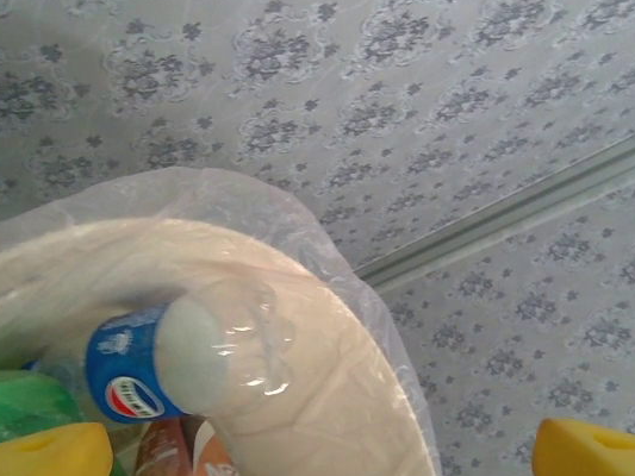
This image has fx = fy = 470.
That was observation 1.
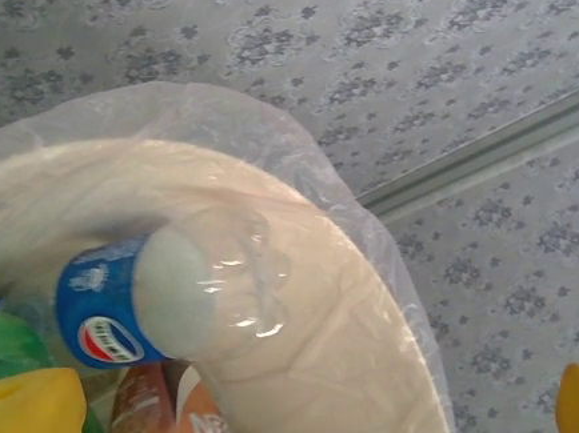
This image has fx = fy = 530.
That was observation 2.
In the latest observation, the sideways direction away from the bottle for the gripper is right.
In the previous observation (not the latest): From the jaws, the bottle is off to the left as seen in the photo.
